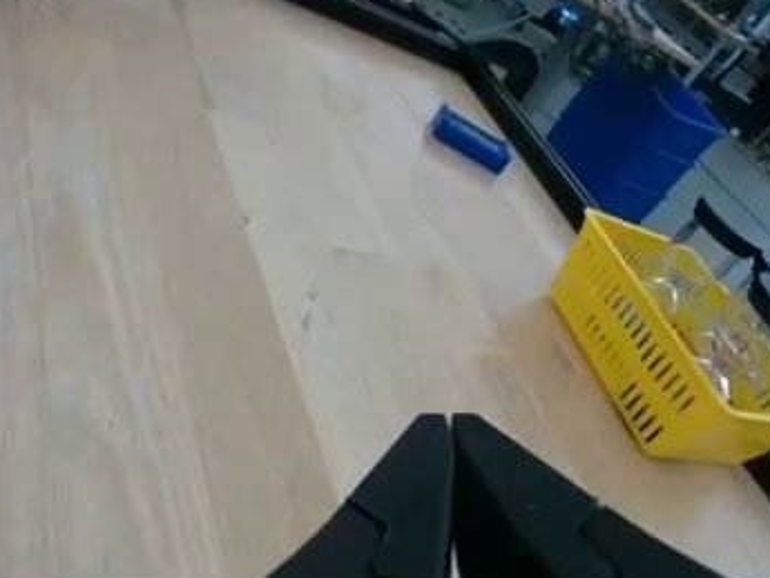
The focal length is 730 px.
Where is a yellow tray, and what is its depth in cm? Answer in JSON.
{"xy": [688, 425], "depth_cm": 36.2}
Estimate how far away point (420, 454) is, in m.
0.089
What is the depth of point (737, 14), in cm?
445.1
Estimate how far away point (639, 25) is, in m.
2.453
